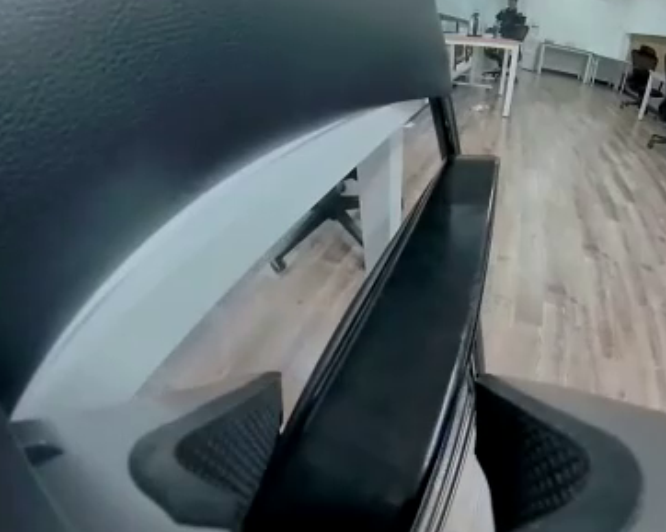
Operator: Please report how much more distance separates the camera from the surface at (536,190) than from the surface at (530,306). I need it in centimetres.
Robot: 48.2 centimeters
Operator: What's the camera's distance to the surface at (534,370), in centimetres?
Robot: 70.1 centimeters
Operator: What's the as-the-crow-flies distance from the surface at (534,370) to the surface at (552,319), in centimetres?
Robot: 23.1 centimeters
Operator: From this vantage point, how far off is the surface at (302,378), in centimetres?
Robot: 86.4 centimeters
Operator: How far from the camera would you say the surface at (552,319) is, in centimetres?
Robot: 79.9 centimeters
